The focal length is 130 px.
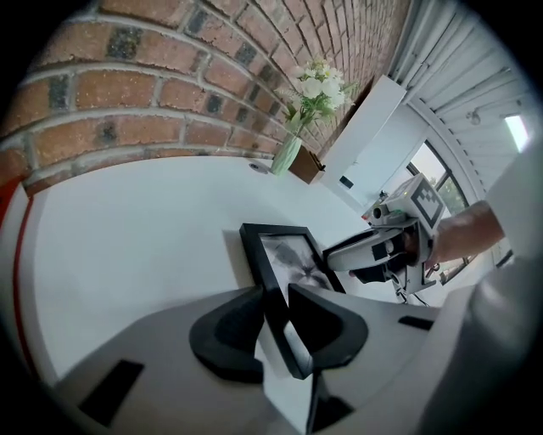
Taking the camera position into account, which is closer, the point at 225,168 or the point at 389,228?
the point at 389,228

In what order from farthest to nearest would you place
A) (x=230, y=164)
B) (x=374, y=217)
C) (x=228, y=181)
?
(x=230, y=164)
(x=228, y=181)
(x=374, y=217)

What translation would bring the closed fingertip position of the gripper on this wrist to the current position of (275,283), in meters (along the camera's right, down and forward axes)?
(-0.007, 0.014, 0.015)

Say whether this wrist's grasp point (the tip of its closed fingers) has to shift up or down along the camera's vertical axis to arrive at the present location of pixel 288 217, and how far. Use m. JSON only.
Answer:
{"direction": "up", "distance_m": 0.056}

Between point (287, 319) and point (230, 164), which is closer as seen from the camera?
point (287, 319)

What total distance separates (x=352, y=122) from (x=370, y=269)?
1277 mm

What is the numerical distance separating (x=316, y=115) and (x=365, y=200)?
93.54 inches

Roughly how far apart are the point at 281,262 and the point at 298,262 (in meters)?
0.03

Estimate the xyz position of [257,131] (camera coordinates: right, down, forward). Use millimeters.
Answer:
(-50, -261, 333)

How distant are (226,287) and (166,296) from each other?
0.167ft

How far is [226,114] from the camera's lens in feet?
0.72

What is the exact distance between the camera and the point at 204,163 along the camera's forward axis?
23.2 centimetres

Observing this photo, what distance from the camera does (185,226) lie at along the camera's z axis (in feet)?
0.40

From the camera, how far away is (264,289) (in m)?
0.11

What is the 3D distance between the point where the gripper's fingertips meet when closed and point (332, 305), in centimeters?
5.3

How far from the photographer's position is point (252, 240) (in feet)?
0.46

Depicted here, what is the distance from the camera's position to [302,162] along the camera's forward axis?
1.651ft

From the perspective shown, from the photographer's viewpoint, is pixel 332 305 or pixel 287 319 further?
pixel 287 319

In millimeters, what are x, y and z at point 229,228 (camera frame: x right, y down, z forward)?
(-56, 11, 154)

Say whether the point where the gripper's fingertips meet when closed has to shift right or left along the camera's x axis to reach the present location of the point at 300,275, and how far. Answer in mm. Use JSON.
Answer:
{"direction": "right", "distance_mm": 23}

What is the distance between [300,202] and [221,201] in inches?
8.37

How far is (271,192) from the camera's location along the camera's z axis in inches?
11.29

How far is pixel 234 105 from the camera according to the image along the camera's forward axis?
0.710 feet

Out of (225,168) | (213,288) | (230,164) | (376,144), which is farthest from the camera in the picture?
(376,144)

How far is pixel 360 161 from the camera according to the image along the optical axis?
1.84 metres

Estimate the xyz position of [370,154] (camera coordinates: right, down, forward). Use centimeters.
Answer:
(162.2, -110.3, 172.3)

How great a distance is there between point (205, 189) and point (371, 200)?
263.0 cm
